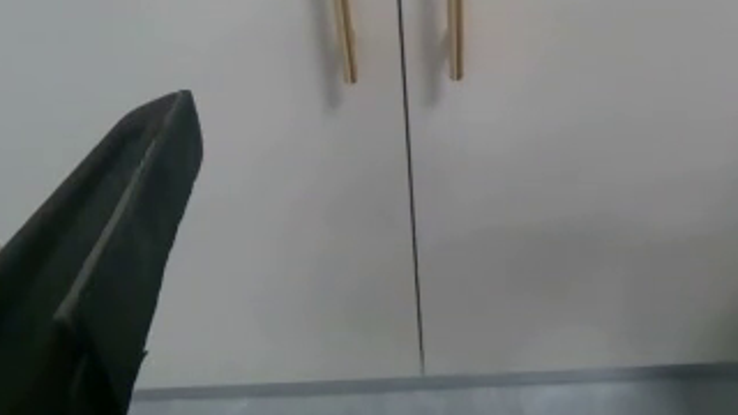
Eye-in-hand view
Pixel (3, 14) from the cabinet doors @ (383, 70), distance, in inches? 11.6 in
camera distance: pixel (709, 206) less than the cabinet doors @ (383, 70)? no
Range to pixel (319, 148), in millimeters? 678 mm
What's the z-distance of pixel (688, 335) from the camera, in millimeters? 884 mm
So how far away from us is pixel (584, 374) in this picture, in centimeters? 103.9 cm
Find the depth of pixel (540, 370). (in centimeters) 94.5 cm
